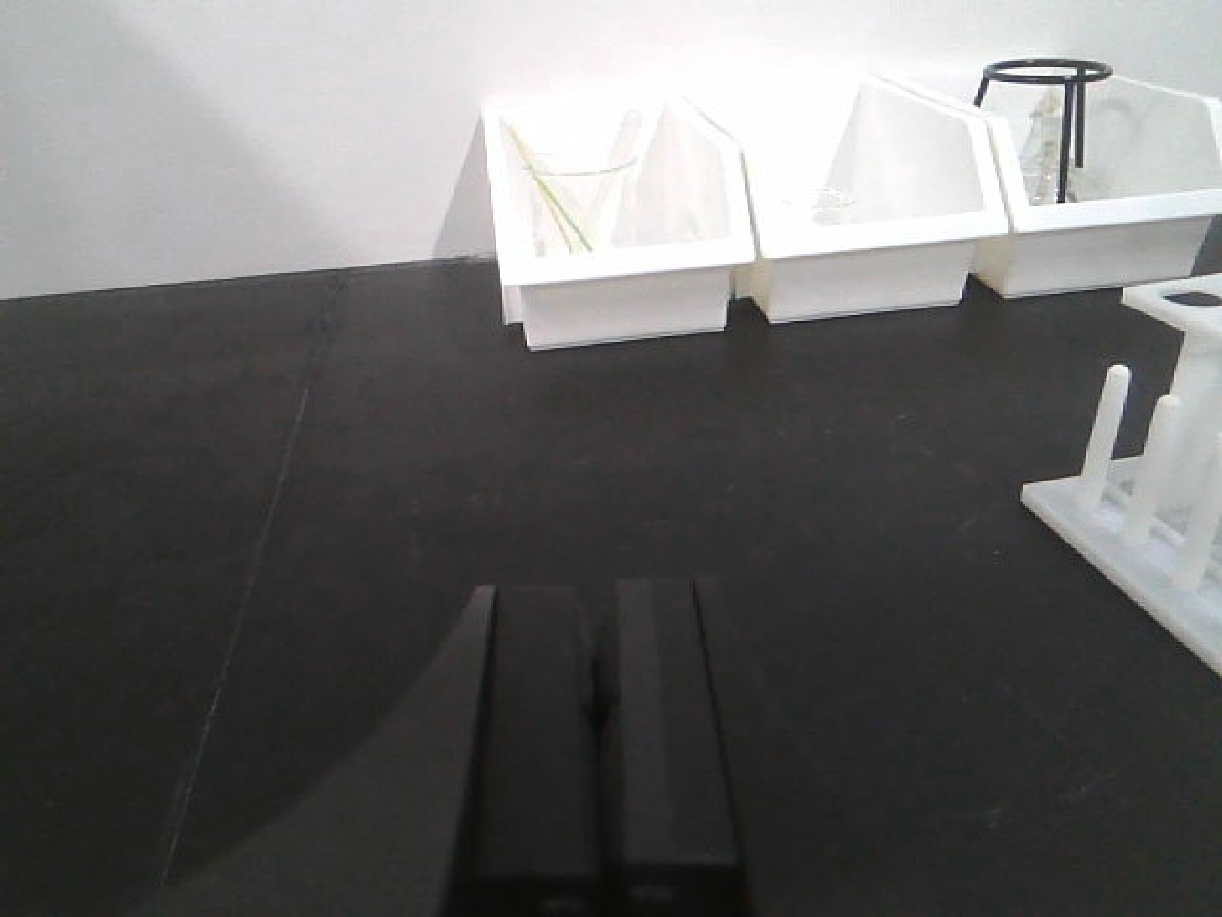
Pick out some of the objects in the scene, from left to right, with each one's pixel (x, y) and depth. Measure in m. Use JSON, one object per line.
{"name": "white storage bin", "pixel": [613, 220], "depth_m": 0.770}
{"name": "white storage bin", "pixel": [867, 195], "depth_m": 0.748}
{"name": "clear plastic bottle", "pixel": [1039, 157], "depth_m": 0.664}
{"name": "black ring stand", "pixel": [1074, 83], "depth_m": 0.620}
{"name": "white storage bin", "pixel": [1152, 169], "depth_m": 0.659}

